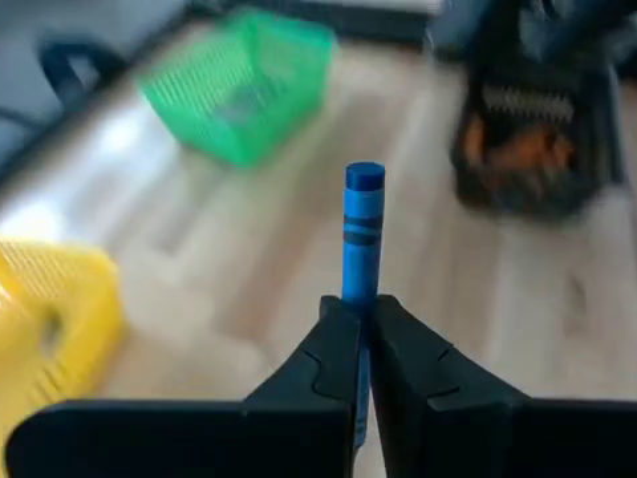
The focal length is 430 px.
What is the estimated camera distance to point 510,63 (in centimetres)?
37.8

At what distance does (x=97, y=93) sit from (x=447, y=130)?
0.356 m

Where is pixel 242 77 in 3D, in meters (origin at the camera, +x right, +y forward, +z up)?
(-0.079, 0.448, 0.167)

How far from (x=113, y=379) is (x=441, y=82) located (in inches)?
15.46

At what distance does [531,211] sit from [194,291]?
24.9cm

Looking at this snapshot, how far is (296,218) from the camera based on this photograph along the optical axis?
336mm

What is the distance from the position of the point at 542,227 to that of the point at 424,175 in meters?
0.099

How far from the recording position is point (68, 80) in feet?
1.558

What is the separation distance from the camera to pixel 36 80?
211.4 centimetres

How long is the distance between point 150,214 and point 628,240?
36.2cm

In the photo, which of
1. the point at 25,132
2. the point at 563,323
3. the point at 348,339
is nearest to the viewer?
the point at 348,339

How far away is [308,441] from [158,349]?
0.866 ft

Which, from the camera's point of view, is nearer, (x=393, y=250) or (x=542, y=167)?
(x=393, y=250)

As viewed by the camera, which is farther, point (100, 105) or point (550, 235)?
point (100, 105)

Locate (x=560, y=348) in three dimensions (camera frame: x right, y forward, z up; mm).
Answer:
(147, 257, -67)

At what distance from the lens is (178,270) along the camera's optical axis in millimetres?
311

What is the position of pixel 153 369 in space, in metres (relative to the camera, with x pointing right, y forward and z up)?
(-0.102, 0.265, -0.081)

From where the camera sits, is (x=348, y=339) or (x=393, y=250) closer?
(x=348, y=339)

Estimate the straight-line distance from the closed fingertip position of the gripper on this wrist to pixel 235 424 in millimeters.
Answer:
78

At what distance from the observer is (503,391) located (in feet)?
0.196

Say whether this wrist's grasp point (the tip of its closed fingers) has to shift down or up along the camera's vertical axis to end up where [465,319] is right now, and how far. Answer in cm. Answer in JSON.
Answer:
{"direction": "down", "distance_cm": 3.2}

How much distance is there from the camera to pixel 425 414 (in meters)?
0.061

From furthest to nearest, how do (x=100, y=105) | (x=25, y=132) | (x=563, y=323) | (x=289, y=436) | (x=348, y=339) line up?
(x=100, y=105) → (x=25, y=132) → (x=563, y=323) → (x=348, y=339) → (x=289, y=436)

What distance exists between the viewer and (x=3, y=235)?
0.264m

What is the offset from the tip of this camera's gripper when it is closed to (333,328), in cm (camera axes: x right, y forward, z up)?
(-0.9, -2.7, 0.3)

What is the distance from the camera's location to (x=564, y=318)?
270 mm

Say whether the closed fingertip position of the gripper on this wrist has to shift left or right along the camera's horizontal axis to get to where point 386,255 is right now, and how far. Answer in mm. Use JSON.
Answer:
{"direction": "right", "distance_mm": 38}
